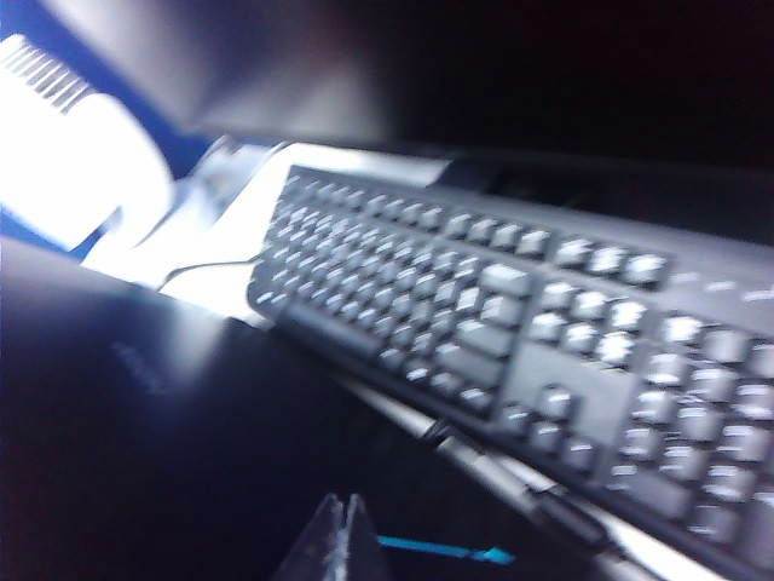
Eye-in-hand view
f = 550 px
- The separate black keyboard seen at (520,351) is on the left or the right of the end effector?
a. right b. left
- a. right
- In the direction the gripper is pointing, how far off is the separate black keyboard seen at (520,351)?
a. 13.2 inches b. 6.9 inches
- b. 6.9 inches
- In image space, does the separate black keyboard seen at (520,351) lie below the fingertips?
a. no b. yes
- a. no
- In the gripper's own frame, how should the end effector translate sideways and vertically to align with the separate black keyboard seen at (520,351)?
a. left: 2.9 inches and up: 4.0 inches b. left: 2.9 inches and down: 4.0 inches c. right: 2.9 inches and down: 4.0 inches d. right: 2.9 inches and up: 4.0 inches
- c. right: 2.9 inches and down: 4.0 inches
